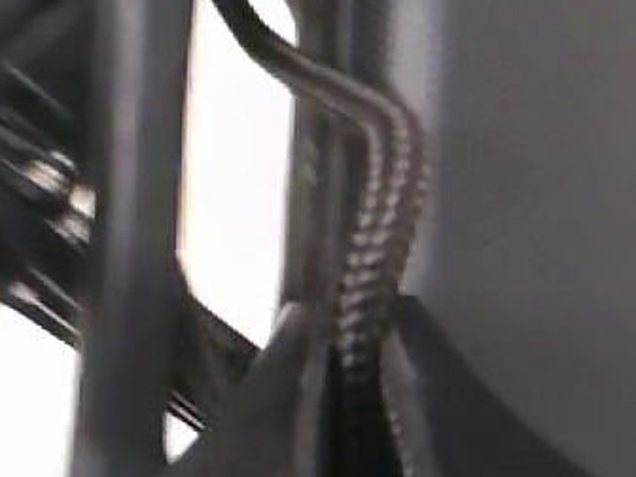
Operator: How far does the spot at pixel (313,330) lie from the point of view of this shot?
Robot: 10.6 cm
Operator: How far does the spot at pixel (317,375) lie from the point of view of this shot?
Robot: 9.5 cm
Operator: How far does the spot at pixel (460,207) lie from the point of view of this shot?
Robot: 15.3 cm
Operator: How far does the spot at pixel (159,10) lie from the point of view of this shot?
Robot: 14.7 cm
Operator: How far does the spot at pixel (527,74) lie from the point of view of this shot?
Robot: 15.9 cm
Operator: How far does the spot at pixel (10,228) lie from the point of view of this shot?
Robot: 17.0 cm
